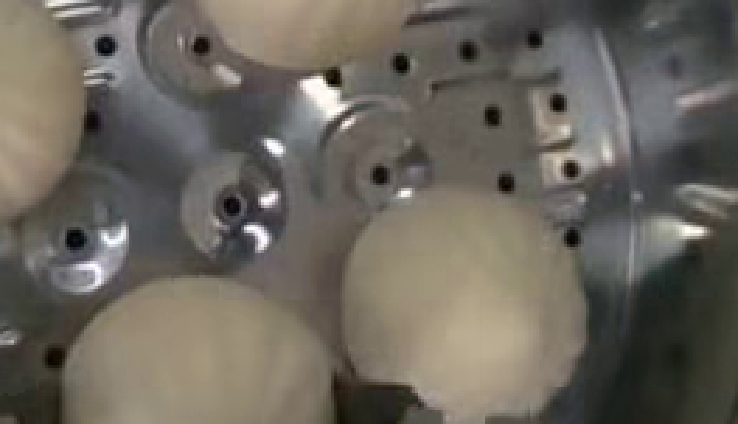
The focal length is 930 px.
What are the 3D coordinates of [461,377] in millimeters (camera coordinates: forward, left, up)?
(263, -24, -45)

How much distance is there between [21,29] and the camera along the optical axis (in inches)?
9.70

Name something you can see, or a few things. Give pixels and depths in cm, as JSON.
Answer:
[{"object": "bun", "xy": [200, 383], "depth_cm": 22.5}]

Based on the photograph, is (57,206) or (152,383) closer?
(152,383)

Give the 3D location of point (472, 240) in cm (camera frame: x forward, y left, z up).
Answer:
(27.0, -2.7, -0.8)

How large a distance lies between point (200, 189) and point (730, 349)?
0.507 feet

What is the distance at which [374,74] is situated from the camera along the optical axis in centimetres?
30.9

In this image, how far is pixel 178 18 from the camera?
290 millimetres

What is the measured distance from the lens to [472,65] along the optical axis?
31.8 cm

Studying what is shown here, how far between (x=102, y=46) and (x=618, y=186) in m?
0.172

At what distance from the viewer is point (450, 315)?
26.4cm

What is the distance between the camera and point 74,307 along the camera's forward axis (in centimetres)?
27.6

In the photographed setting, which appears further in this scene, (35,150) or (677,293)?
(677,293)

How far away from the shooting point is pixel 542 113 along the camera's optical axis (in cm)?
32.1

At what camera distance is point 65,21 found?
28.1 centimetres

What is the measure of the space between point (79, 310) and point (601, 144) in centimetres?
17.5

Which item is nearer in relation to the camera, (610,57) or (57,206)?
(57,206)

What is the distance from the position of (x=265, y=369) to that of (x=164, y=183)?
8.3 cm
